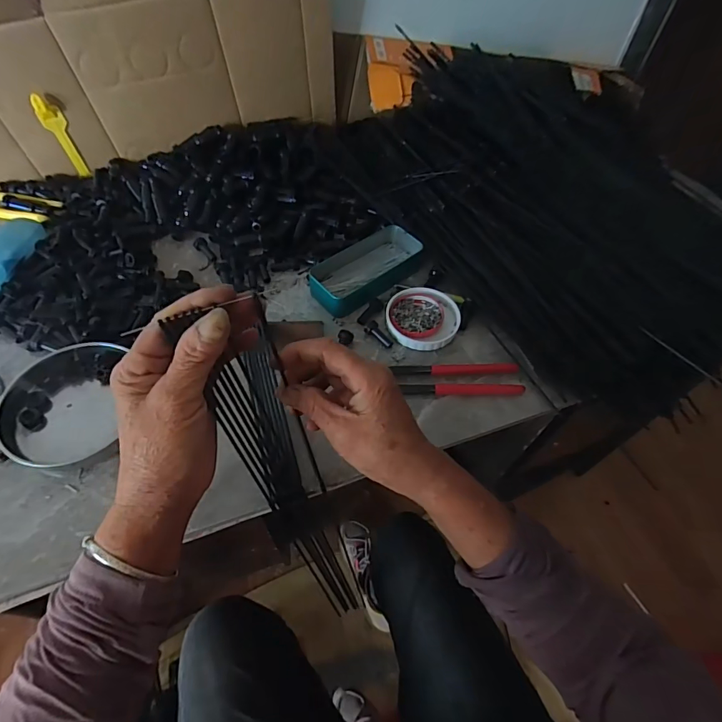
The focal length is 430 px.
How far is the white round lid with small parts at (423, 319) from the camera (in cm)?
52.2
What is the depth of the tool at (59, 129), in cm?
63.5
